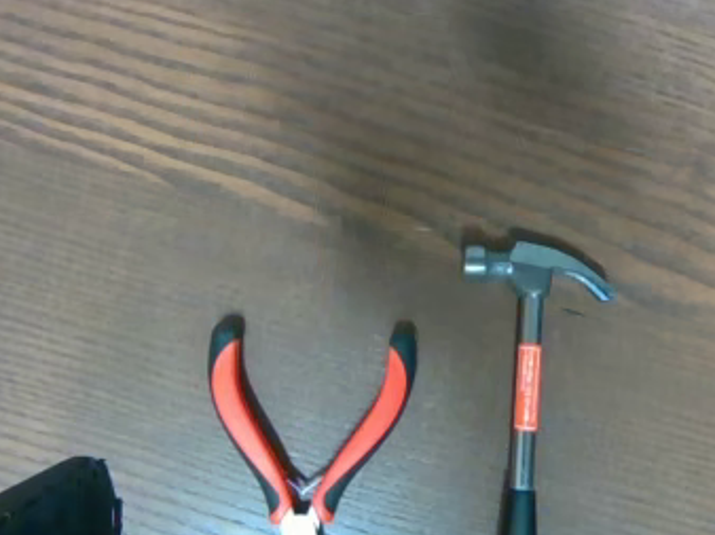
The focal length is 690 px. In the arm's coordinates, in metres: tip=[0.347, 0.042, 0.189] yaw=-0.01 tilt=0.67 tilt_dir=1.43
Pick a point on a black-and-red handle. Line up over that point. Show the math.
Black-and-red handle: pixel (379, 419)
Spot straight below the gripper: (401, 437)
Gap right in the image ≈ -0.009 m
Gap up in the image ≈ 0.008 m
Image right, in the arm's axes = (cos(yaw), sin(yaw)) = (cos(-0.01), sin(-0.01)) = (1.000, -0.010)
Image up, in the arm's axes = (-sin(yaw), cos(yaw)) = (0.010, 1.000)
Move = gap right × image right + gap up × image up = -0.009 × (1.000, -0.010) + 0.008 × (0.010, 1.000) = (-0.009, 0.008) m
New position = tip + move = (0.347, 0.042) + (-0.009, 0.008) = (0.338, 0.050) m
Distance to move = √((-0.009)² + 0.008²) = 0.012 m
Lined up to begin with (within 0.02 m)? 0.012 < 0.02, so yes
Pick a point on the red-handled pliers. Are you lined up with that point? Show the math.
Red-handled pliers: pixel (301, 497)
Spot straight below the gripper: (401, 437)
Gap right in the image ≈ -0.040 m
Gap up in the image ≈ -0.023 m
Image right, in the arm's axes = (cos(yaw), sin(yaw)) = (cos(-0.01), sin(-0.01)) = (1.000, -0.010)
Image up, in the arm's axes = (-sin(yaw), cos(yaw)) = (0.010, 1.000)
Move = gap right × image right + gap up × image up = -0.040 × (1.000, -0.010) + (-0.023) × (0.010, 1.000) = (-0.040, -0.023) m
New position = tip + move = (0.347, 0.042) + (-0.040, -0.023) = (0.307, 0.019) m
Distance to move = √((-0.040)² + (-0.023)²) = 0.046 m
Lined up (within 0.02 m)? 0.046 ≥ 0.02, so no
